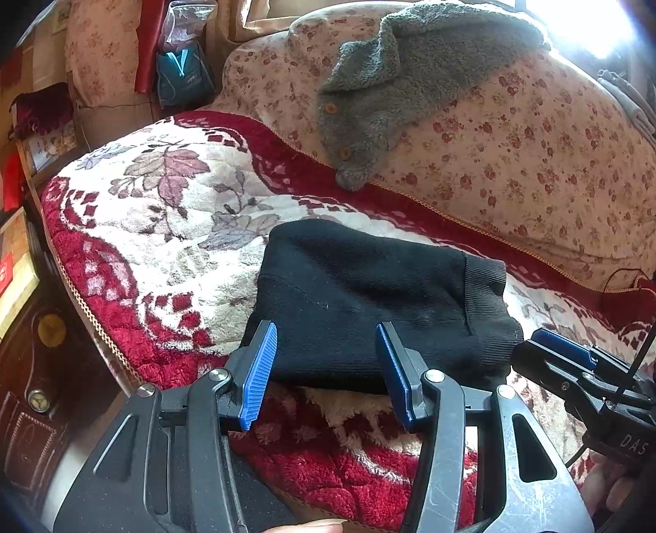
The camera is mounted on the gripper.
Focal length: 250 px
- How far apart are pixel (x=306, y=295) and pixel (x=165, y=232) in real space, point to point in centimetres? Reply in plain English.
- That's roughly 26.3 centimetres.
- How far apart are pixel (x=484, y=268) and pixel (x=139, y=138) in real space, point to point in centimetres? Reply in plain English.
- That's roughly 65.4 centimetres.
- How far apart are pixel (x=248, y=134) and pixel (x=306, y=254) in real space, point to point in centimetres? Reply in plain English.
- That's roughly 40.0 centimetres.
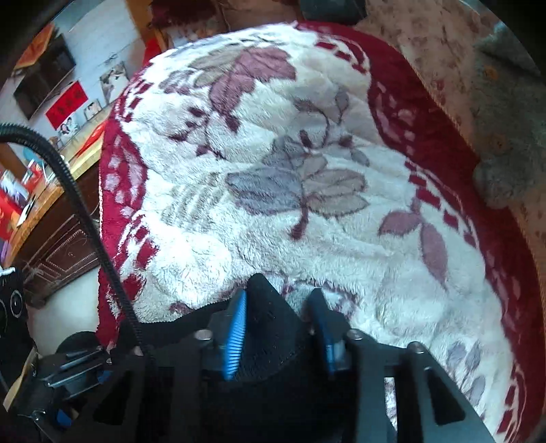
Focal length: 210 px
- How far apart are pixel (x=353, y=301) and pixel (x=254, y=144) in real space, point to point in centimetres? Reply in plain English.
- That's roughly 18.5 centimetres.
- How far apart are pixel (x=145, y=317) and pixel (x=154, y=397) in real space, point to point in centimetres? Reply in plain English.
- That's roughly 9.8 centimetres.
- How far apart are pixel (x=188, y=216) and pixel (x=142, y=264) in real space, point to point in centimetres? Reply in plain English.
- That's roughly 6.0 centimetres.
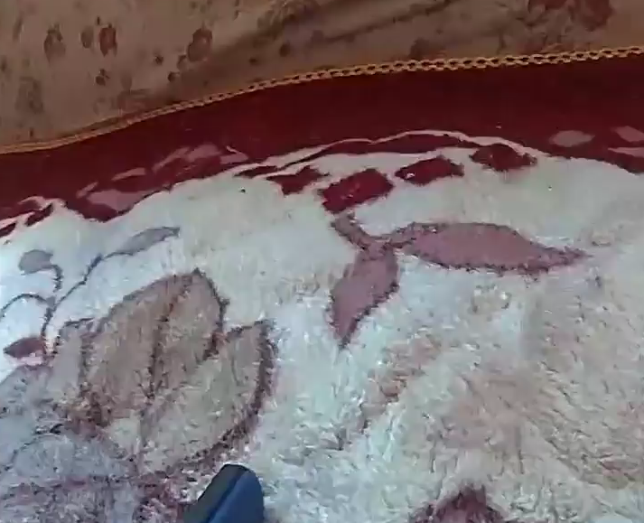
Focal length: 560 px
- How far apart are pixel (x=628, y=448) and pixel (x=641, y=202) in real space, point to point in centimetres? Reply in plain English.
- That's roughly 8.6 centimetres.
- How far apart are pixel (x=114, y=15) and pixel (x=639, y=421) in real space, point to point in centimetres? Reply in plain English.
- That's roughly 39.5 centimetres.
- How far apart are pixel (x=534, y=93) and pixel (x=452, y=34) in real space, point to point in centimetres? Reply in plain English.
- That's roughly 8.2 centimetres.
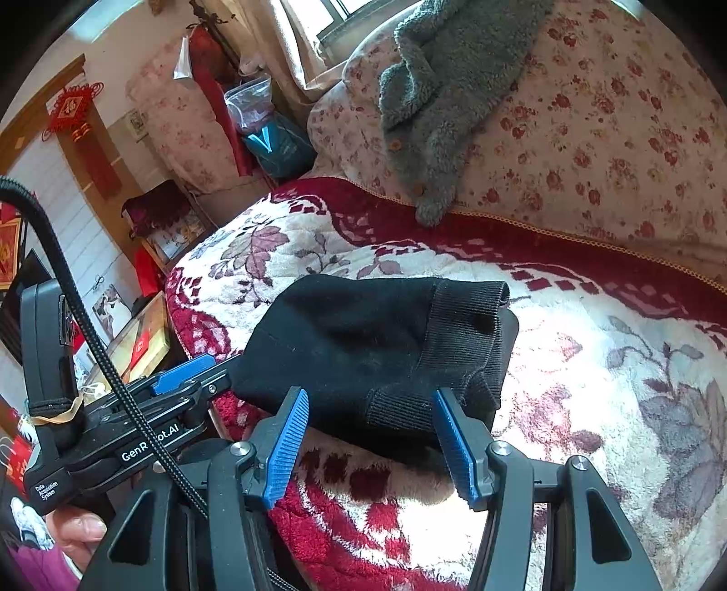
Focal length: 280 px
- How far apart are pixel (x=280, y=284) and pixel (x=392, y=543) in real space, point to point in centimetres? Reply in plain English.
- That's roughly 45.1 centimetres.
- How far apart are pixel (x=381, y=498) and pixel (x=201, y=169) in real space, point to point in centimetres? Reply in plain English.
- That's roughly 162.6 centimetres.
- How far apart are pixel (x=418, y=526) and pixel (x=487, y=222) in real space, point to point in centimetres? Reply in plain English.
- That's roughly 42.6 centimetres.
